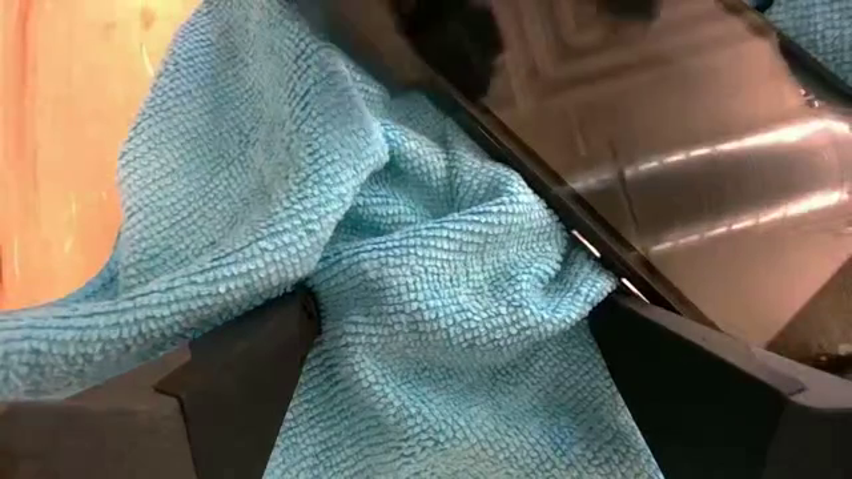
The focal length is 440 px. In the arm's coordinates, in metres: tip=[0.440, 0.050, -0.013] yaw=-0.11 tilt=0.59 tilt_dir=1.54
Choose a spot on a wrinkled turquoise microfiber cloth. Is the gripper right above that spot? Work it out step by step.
Wrinkled turquoise microfiber cloth: at (300, 177)
Spot straight below the gripper: (467, 314)
Gap right in the picture ≈ -0.036 m
Gap up in the picture ≈ 0.027 m
Picture right, in the arm's axes = (cos(yaw), sin(yaw)) = (cos(-0.11), sin(-0.11)) = (0.994, -0.110)
Picture up, in the arm's axes = (-sin(yaw), cos(yaw)) = (0.110, 0.994)
Move = gap right × picture right + gap up × picture up = -0.036 × (0.994, -0.110) + 0.027 × (0.110, 0.994) = (-0.033, 0.031) m
Goal = tip + move = (0.440, 0.050) + (-0.033, 0.031) = (0.407, 0.081) m
Length of the move = √((-0.033)² + 0.031²) = 0.045 m
Lined up (within 0.02 m)? 0.045 ≥ 0.02, so no
